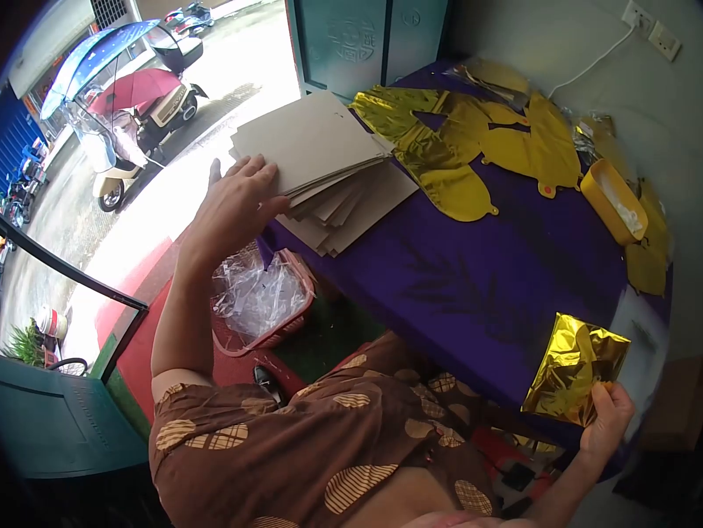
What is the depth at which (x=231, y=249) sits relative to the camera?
0.257m

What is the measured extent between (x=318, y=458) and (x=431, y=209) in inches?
14.16

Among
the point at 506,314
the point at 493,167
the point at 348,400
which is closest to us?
the point at 348,400

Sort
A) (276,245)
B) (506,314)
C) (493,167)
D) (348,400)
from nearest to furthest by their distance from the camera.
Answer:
(348,400) < (506,314) < (493,167) < (276,245)

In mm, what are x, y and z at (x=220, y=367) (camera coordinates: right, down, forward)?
(-601, 462, 1058)

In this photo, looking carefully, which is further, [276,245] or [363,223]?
[276,245]

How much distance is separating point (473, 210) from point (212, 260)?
0.372m

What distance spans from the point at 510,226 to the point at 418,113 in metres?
0.293

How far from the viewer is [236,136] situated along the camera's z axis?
379mm

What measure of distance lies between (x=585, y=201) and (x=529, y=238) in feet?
0.767

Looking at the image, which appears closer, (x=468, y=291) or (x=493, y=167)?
(x=468, y=291)

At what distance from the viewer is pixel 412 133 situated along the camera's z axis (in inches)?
17.82

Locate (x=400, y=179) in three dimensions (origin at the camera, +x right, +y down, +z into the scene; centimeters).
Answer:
(7.6, -13.3, 40.5)

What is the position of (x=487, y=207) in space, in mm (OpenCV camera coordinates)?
(218, -92, 390)

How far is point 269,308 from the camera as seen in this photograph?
978mm

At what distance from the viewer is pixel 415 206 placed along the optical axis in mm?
402

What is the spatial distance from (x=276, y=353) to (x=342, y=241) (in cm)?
92.4

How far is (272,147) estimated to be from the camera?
0.395 m

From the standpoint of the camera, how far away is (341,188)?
36.2cm

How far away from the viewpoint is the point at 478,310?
0.344 metres

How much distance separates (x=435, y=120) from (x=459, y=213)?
0.750 ft

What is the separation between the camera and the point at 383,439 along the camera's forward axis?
0.706 feet
